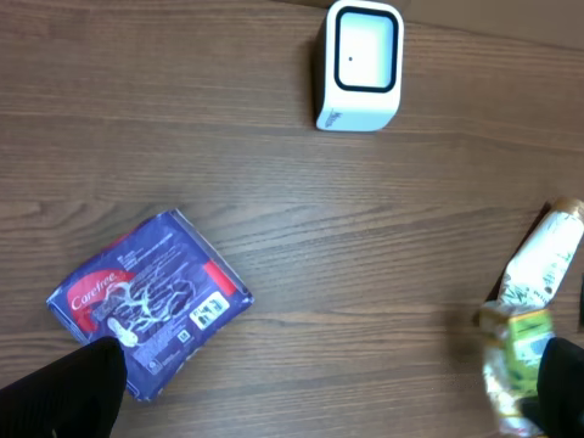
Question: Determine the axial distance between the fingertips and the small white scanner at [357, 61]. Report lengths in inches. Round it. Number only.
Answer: 15

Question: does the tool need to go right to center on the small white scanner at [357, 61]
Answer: yes

